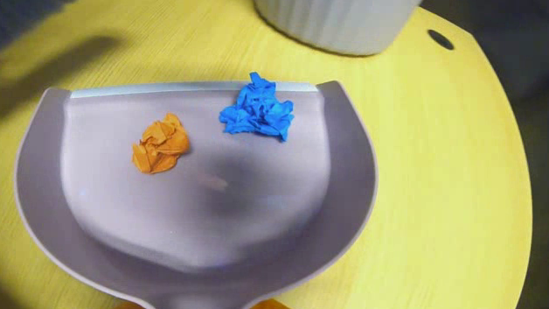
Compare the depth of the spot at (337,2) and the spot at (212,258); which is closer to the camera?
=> spot at (212,258)
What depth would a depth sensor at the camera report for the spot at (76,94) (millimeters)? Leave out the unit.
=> 160
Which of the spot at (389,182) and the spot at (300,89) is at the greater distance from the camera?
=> spot at (389,182)
